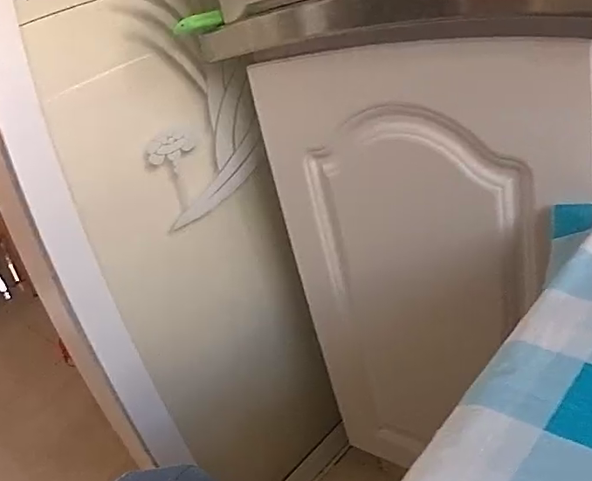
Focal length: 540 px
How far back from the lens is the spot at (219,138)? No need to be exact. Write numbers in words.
Seven hundred nineteen millimetres
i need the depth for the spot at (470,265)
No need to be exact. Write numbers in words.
Five hundred thirty-one millimetres
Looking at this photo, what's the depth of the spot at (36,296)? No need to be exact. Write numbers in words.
Two thousand three hundred fifty-one millimetres
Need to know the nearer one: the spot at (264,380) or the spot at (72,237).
The spot at (72,237)
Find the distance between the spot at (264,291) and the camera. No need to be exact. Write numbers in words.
Eight hundred twelve millimetres
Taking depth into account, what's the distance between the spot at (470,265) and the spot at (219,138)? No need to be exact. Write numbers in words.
Three hundred seventy-six millimetres
